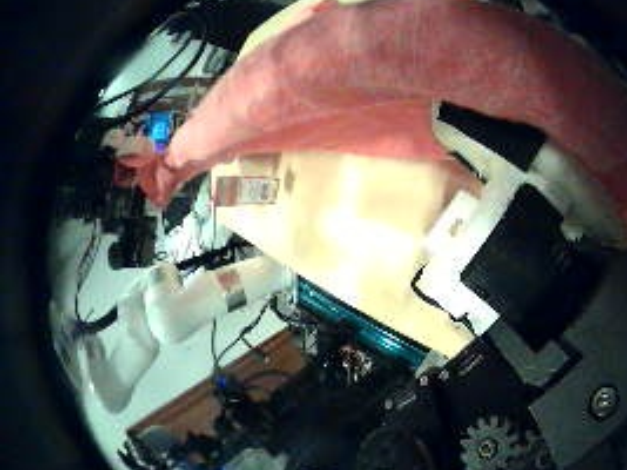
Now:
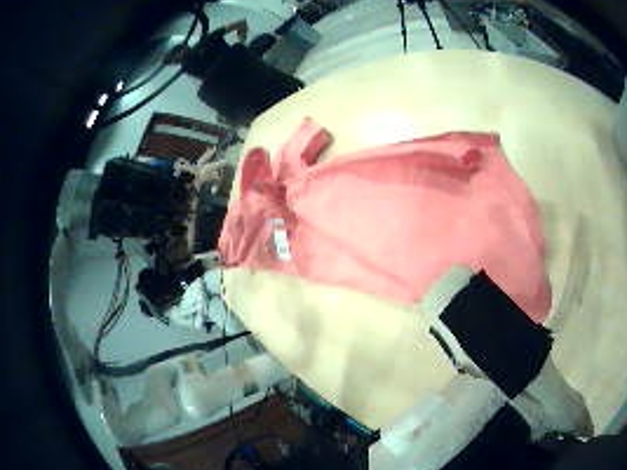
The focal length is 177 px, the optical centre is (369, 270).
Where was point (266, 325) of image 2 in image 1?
[257, 215]
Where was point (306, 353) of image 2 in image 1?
[307, 229]
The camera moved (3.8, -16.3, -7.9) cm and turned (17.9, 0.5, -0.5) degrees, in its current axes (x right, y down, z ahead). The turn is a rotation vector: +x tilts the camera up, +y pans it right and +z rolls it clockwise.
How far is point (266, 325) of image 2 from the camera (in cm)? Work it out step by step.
Match in image 1: (257, 215)
Lens distortion: too large to triangulate
Depth by eye ≈ 43.2 cm
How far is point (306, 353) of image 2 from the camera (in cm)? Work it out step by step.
Match in image 1: (307, 229)
Lens distortion: too large to triangulate
Depth by eye ≈ 35.4 cm
